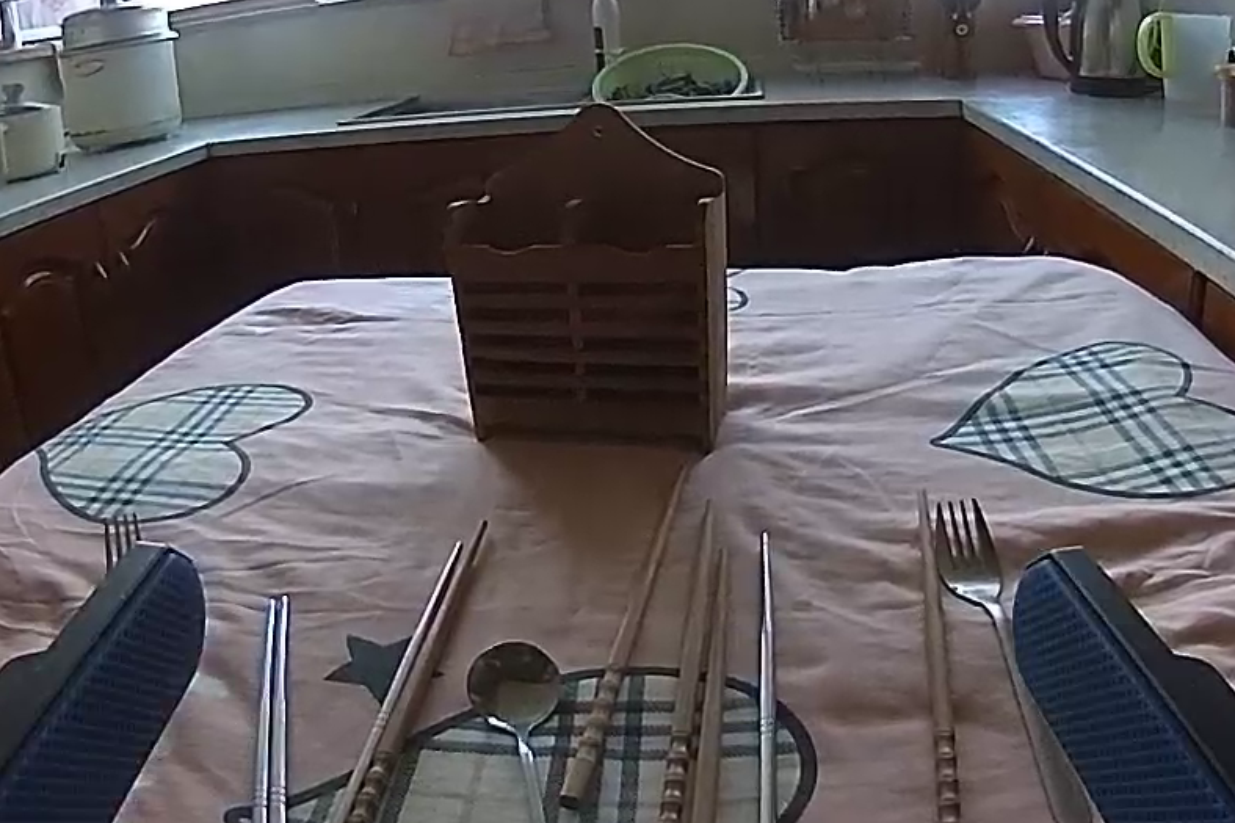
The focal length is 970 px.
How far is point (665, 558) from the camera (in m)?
0.396
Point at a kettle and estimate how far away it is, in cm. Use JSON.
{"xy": [1096, 3], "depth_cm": 142.3}
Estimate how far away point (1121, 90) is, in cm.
141.0
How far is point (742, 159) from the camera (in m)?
1.531
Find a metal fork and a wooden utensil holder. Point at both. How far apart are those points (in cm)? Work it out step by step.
Metal fork: pixel (964, 549), depth ≈ 37.5 cm
Wooden utensil holder: pixel (590, 259), depth ≈ 48.1 cm
Difference in the image plane ≈ 20.0 cm
Depth difference = 48.1 - 37.5 = 10.6 cm
Total distance = sqrt(difference in the image plane^2 + depth difference^2) = sqrt(20.0^2 + 10.6^2) = 22.6 cm
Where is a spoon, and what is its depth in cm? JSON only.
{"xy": [511, 684], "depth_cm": 31.4}
